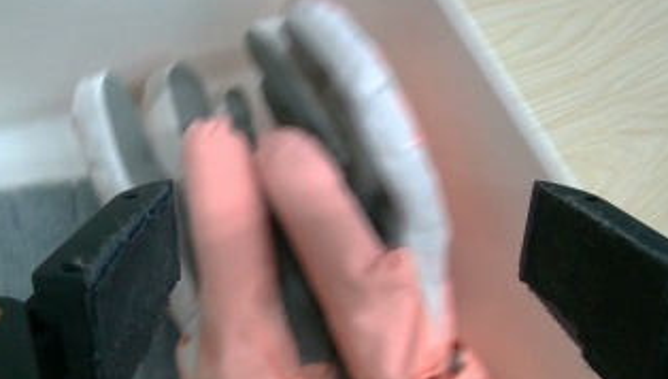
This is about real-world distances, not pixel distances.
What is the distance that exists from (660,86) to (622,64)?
4.5 cm

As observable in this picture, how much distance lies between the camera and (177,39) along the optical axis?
9.36 inches

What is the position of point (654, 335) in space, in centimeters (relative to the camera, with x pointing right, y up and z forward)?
(4.7, -2.1, 7.0)

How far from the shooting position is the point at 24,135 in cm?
22.7

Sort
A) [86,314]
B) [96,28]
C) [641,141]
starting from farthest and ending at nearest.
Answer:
[641,141] → [96,28] → [86,314]

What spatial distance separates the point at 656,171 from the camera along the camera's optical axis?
1.297ft

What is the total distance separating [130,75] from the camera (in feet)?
0.787

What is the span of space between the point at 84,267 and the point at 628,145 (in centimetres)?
43.7

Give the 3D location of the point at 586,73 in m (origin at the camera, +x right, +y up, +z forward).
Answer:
(0.221, 0.102, 0.413)

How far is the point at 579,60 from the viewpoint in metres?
0.417

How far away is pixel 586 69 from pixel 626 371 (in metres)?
0.407

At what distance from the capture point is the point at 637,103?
0.423 m

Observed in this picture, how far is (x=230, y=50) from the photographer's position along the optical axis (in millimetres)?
264

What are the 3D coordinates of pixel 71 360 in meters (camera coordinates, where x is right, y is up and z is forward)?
(-0.038, -0.025, 0.065)

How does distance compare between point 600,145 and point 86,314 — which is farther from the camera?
point 600,145

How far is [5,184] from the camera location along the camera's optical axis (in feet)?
0.709

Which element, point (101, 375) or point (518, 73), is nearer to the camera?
point (101, 375)

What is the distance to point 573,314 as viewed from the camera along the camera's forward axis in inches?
3.37

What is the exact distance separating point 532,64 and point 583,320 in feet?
1.164

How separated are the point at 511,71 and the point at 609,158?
0.344 feet

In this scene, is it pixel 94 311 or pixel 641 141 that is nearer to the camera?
pixel 94 311

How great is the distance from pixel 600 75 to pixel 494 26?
0.112m

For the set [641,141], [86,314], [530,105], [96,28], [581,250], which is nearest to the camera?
[86,314]
